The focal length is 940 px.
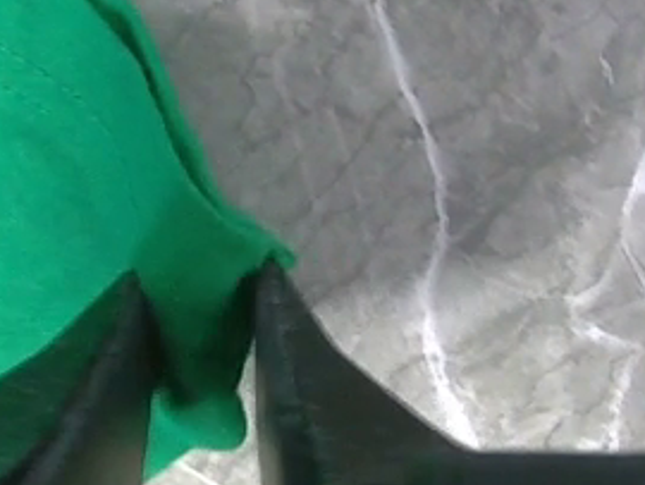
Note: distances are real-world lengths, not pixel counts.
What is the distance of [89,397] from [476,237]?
0.074m

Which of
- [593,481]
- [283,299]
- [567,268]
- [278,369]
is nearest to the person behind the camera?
[593,481]

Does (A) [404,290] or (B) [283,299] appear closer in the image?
(B) [283,299]

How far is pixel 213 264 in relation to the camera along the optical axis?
0.143 m

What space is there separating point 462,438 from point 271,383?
0.074m

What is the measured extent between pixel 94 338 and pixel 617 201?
81 millimetres

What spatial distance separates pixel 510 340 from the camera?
0.158 metres

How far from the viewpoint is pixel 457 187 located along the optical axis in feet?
0.470

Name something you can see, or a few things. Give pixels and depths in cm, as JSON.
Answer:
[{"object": "green hem", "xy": [223, 266], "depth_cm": 14.3}]

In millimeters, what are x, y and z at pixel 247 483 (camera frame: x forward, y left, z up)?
(173, 14, -44)

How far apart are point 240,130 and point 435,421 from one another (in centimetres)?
6.4

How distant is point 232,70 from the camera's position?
0.434ft

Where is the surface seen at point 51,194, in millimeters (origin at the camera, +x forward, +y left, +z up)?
(141, 42, 7)

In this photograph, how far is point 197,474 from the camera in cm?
17.1

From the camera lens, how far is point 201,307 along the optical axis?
14.7cm

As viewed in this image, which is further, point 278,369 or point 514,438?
point 514,438

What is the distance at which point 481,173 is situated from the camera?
142 millimetres

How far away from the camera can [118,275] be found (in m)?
0.149
